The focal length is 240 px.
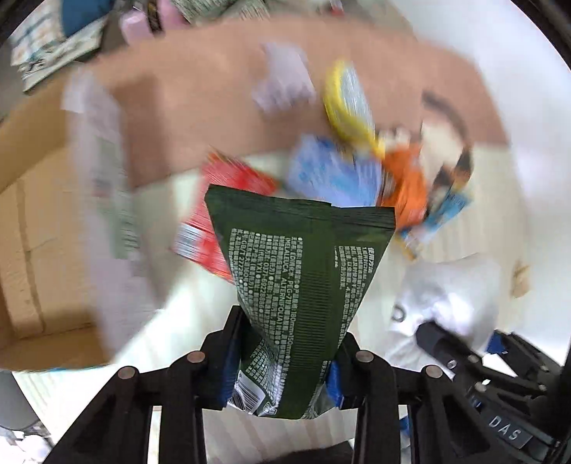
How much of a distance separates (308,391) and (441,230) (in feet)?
1.029

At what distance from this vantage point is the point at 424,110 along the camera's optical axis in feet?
0.948

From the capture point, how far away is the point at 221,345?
83 millimetres

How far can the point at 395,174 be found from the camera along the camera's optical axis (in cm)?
24.8

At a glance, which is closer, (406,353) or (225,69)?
(225,69)

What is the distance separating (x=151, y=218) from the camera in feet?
0.726

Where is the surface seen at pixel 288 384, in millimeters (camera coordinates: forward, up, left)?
(80, -60, -2)

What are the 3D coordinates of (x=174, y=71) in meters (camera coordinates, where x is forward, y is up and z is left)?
(0.222, 0.202, 0.134)

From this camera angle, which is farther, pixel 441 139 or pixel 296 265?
pixel 441 139

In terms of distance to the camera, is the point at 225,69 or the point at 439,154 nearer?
the point at 225,69

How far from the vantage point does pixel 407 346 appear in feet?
0.924

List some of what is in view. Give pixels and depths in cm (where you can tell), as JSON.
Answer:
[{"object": "open cardboard box", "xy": [25, 237]}, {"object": "orange packet", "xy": [407, 179], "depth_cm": 24.4}, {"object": "light blue packet", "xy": [330, 175], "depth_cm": 23.2}, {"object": "red packet", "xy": [206, 239], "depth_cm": 22.5}, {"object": "dark green packet", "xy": [303, 265], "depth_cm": 8.7}]

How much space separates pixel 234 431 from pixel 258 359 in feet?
0.919

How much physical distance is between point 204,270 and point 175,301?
5.0cm

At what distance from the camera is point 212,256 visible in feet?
0.736

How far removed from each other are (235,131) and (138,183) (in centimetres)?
11.9

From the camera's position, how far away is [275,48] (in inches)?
9.66

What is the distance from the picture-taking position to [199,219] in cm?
22.6
